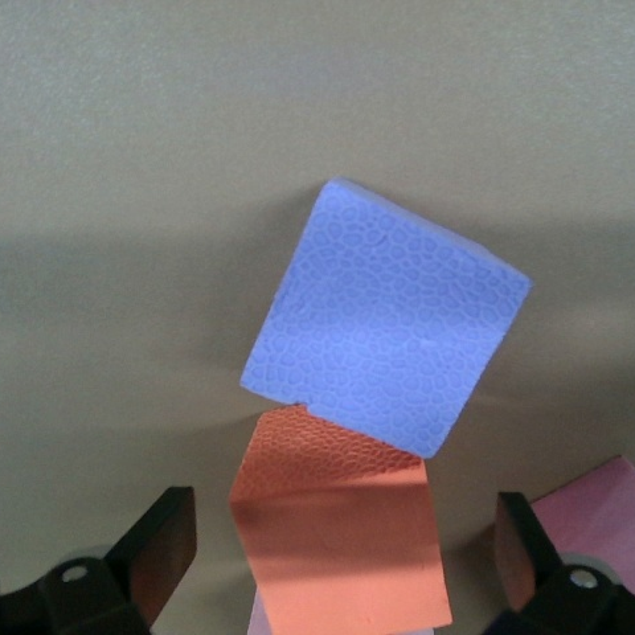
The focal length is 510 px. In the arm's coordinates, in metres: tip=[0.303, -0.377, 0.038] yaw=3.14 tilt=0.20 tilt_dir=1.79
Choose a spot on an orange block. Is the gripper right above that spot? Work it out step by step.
Orange block: pixel (331, 506)
Where the gripper would land: (346, 517)
Offset right in the image: about -0.004 m
Offset up in the image: about 0.012 m
Image right, in the arm's axes = (cos(yaw), sin(yaw)) = (cos(3.14), sin(3.14)) = (-1.000, 0.002)
Image up, in the arm's axes = (-sin(yaw), cos(yaw)) = (-0.002, -1.000)
Move = offset right * image right + offset up * image up = -0.004 * (-1.000, 0.002) + 0.012 * (-0.002, -1.000) = (0.004, -0.012) m
Goal = tip + move = (0.303, -0.377) + (0.004, -0.012) = (0.307, -0.389) m
Length of the move = sqrt(0.004^2 + (-0.012)^2) = 0.013 m
Lined up (within 0.02 m)? 0.013 < 0.02, so yes
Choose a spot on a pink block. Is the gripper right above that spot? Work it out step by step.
Pink block: pixel (607, 516)
Where the gripper would land: (346, 517)
Offset right in the image: about 0.100 m
Offset up in the image: about -0.024 m
Image right, in the arm's axes = (cos(yaw), sin(yaw)) = (cos(3.14), sin(3.14)) = (-1.000, 0.002)
Image up, in the arm's axes = (-sin(yaw), cos(yaw)) = (-0.002, -1.000)
Move = offset right * image right + offset up * image up = 0.100 * (-1.000, 0.002) + (-0.024) * (-0.002, -1.000) = (-0.100, 0.024) m
Goal = tip + move = (0.303, -0.377) + (-0.100, 0.024) = (0.203, -0.353) m
Length of the move = sqrt((-0.100)^2 + 0.024^2) = 0.103 m
Lined up (within 0.02 m)? 0.103 >= 0.02, so no
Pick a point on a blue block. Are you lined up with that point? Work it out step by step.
Blue block: pixel (393, 311)
Where the gripper would land: (346, 517)
Offset right in the image: about 0.015 m
Offset up in the image: about 0.072 m
Image right, in the arm's axes = (cos(yaw), sin(yaw)) = (cos(3.14), sin(3.14)) = (-1.000, 0.002)
Image up, in the arm's axes = (-sin(yaw), cos(yaw)) = (-0.002, -1.000)
Move = offset right * image right + offset up * image up = 0.015 * (-1.000, 0.002) + 0.072 * (-0.002, -1.000) = (-0.015, -0.072) m
Goal = tip + move = (0.303, -0.377) + (-0.015, -0.072) = (0.288, -0.449) m
Length of the move = sqrt((-0.015)^2 + (-0.072)^2) = 0.074 m
Lined up (within 0.02 m)? 0.074 >= 0.02, so no
